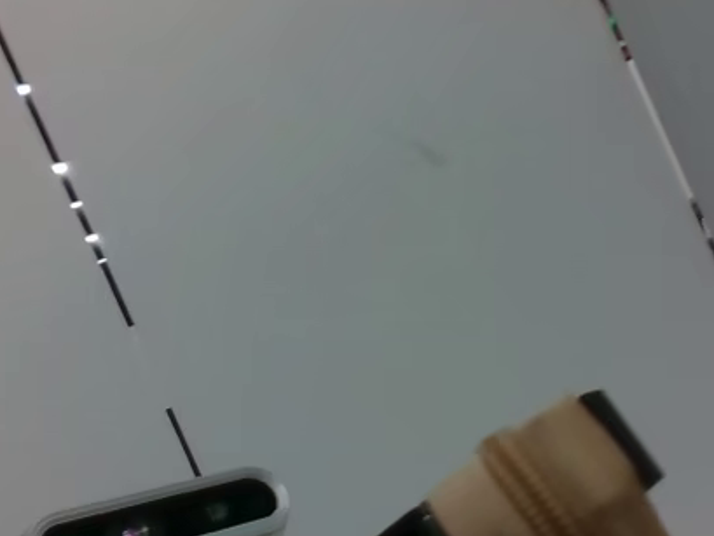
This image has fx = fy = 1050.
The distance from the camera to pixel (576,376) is 79.6 centimetres.
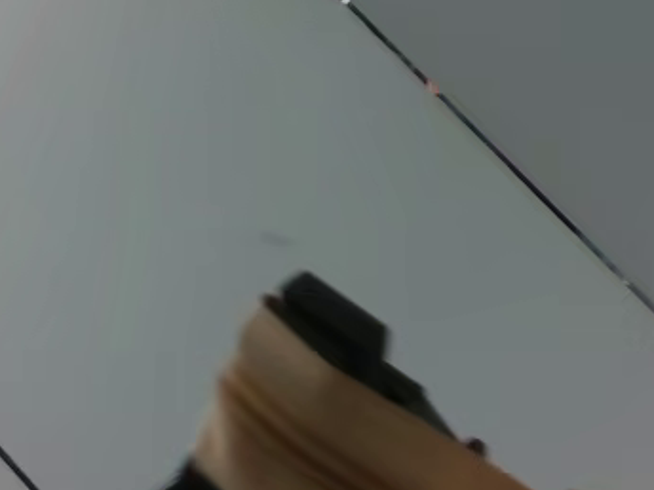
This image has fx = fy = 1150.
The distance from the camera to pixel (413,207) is 90.1 centimetres.
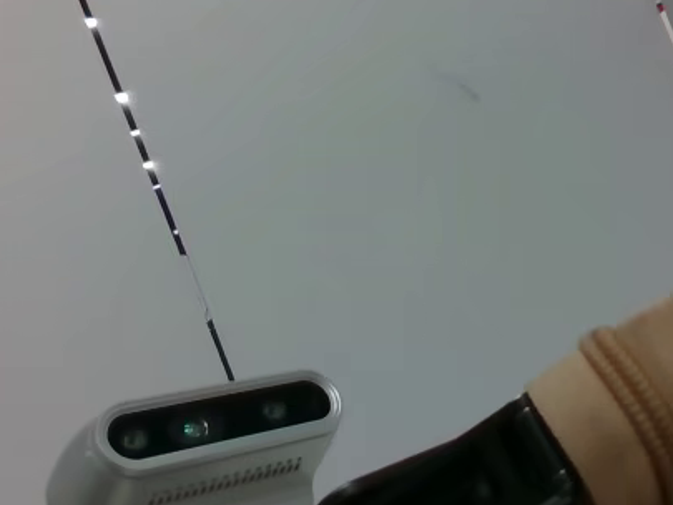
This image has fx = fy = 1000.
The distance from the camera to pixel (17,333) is 74.1 centimetres.
